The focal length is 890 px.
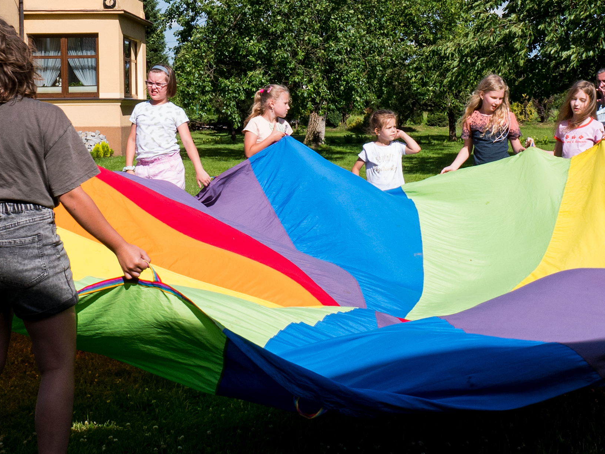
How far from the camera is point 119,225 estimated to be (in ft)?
16.5

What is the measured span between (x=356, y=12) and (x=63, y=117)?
63.6 feet

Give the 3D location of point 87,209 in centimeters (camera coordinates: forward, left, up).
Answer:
(317, 76, 7)

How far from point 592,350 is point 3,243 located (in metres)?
2.22

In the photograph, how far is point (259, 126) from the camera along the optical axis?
680 cm

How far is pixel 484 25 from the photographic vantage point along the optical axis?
17270 mm

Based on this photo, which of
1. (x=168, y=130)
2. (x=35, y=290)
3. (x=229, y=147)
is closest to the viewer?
(x=35, y=290)

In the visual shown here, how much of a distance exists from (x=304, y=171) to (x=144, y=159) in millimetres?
1364

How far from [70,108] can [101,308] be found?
1850 centimetres

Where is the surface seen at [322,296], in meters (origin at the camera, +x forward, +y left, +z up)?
(4.89, -0.12, -0.37)

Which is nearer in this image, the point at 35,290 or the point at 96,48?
the point at 35,290

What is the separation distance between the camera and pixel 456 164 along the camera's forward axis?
6.85 m

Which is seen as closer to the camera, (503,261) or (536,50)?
(503,261)

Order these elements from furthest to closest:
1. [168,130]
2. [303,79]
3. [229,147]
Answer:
[229,147], [303,79], [168,130]

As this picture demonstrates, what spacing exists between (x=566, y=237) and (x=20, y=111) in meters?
3.53

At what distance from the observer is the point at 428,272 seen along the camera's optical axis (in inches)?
217

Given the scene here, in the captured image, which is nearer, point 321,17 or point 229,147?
point 321,17

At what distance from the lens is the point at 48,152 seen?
3149mm

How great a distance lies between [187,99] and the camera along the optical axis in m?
21.0

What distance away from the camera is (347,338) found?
3.95m

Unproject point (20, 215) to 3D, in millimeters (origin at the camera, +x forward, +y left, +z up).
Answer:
(3162, 984, 48)

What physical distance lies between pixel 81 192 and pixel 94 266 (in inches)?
63.5

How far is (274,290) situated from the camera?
4.81 metres
